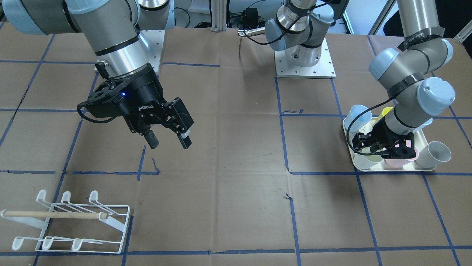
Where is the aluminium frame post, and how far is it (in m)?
(219, 7), 1.088 m
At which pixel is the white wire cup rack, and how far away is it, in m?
(65, 228), 0.743 m
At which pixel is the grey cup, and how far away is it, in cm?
(434, 153), 88.3 cm
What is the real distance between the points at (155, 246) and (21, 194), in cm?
45.4
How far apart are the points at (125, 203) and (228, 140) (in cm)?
38.7
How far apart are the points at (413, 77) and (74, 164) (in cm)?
99.9
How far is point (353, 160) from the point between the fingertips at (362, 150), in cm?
5.4
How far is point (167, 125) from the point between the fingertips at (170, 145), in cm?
7.5
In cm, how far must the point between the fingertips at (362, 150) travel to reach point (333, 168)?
11.1
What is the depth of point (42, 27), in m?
0.473
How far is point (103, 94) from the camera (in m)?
0.408
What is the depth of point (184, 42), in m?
1.155
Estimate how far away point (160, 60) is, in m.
1.085
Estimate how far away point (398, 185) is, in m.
0.865
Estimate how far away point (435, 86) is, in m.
0.559
